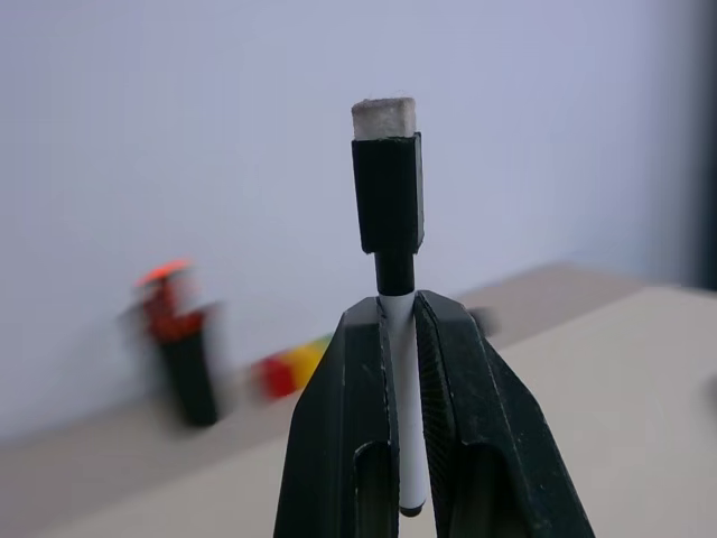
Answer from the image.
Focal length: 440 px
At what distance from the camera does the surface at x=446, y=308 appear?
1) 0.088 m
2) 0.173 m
1)
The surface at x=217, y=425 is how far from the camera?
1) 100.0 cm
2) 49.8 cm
2)
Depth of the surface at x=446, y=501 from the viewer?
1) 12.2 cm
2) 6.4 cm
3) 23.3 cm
2)
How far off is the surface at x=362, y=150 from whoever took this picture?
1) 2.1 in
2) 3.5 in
2)
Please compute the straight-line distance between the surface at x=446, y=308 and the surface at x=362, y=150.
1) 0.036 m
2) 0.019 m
1)
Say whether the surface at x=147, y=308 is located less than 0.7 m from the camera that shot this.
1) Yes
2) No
1)
